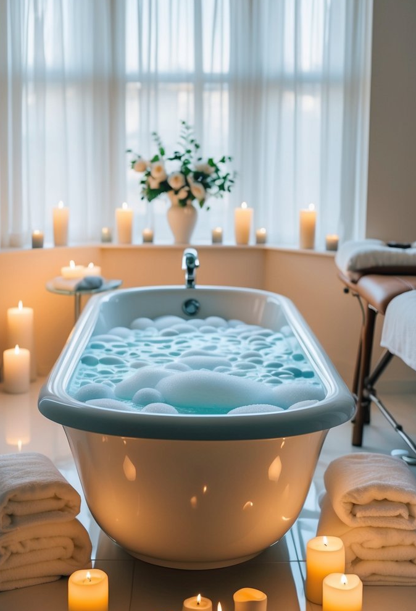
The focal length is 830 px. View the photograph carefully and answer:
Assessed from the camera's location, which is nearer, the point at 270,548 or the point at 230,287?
the point at 270,548

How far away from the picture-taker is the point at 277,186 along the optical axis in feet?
14.4

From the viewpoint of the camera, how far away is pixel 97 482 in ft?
6.97

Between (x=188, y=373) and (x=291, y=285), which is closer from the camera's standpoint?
(x=188, y=373)

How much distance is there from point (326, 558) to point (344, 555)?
0.18ft

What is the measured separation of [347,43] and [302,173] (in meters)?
0.69

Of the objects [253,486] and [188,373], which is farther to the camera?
[188,373]

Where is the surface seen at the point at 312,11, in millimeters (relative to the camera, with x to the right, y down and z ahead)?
(531, -1501, 4207)

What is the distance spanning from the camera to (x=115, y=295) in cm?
367

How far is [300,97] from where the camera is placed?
4.28 metres

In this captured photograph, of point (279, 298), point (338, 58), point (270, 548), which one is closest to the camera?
point (270, 548)

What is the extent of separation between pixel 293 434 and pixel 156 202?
8.96ft

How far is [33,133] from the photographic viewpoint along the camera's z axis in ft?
13.8

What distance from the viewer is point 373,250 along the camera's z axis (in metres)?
3.28

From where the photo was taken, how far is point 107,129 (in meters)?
4.42

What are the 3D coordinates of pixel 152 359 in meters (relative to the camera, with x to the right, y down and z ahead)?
(-0.20, 0.20, 3.05)

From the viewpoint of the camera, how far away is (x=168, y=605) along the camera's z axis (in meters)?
2.09

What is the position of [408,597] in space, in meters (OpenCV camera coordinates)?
(0.52, 0.76, 2.20)

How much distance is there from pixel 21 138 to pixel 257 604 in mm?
2875

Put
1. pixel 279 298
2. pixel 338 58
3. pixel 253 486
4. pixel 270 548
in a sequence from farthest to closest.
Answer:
pixel 338 58 → pixel 279 298 → pixel 270 548 → pixel 253 486

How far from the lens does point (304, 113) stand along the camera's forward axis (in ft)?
14.1

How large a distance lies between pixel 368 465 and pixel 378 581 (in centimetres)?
32

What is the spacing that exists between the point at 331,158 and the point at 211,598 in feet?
8.81
